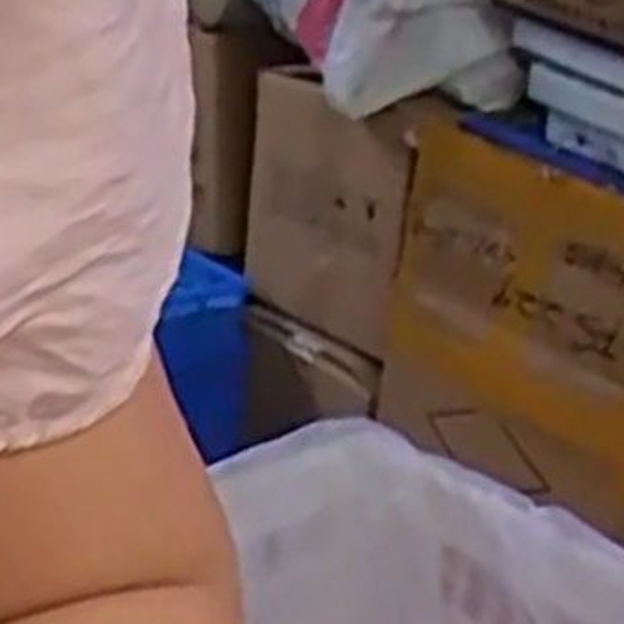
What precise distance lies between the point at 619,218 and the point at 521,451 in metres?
0.297

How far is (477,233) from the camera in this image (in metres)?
1.491

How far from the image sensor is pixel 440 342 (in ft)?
5.108

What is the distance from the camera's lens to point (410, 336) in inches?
63.31

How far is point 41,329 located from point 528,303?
4.061ft

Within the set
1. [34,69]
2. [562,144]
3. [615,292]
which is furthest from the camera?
[562,144]

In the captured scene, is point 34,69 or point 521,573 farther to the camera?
point 521,573

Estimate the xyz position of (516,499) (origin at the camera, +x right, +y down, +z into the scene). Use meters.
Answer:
(0.171, 0.158, 1.149)

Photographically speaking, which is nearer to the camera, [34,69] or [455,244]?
[34,69]

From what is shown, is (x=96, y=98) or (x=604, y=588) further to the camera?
(x=604, y=588)

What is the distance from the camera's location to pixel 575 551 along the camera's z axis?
109.1 cm

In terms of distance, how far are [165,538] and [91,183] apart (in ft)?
0.368

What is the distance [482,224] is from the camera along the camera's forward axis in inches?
58.34

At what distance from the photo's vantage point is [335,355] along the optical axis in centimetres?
174.7

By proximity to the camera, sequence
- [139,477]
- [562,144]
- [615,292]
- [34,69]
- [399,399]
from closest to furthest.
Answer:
[34,69], [139,477], [615,292], [562,144], [399,399]

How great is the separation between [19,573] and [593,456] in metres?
1.167

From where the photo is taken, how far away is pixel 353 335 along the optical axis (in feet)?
5.609

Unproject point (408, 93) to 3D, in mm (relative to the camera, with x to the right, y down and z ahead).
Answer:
(111, -250, 1588)

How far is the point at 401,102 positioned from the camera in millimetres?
1587

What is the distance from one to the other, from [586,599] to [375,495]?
23.5 centimetres

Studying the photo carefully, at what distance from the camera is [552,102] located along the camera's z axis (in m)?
1.515

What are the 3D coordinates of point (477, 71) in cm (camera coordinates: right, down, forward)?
(18.8, -27.4, 157.4)

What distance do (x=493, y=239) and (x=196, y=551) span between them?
1.182m
